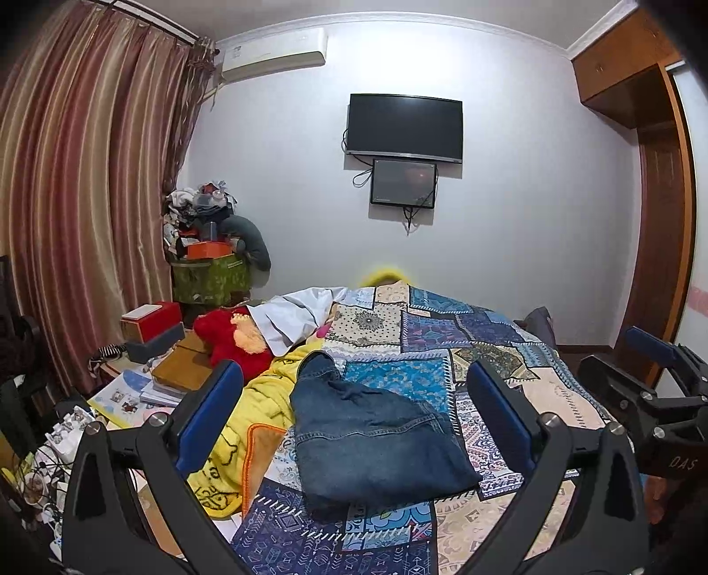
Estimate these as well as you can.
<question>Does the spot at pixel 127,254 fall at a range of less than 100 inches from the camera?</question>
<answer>Yes.</answer>
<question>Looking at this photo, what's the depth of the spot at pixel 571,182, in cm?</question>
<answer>142.4</answer>
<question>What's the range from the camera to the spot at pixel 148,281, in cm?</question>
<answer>143.9</answer>
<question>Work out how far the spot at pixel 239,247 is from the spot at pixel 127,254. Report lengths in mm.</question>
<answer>819</answer>
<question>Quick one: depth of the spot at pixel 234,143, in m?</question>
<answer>1.768</answer>
